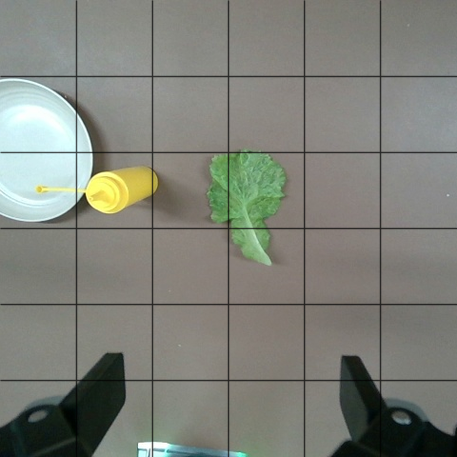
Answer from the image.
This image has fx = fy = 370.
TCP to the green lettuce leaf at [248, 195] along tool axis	384 millimeters
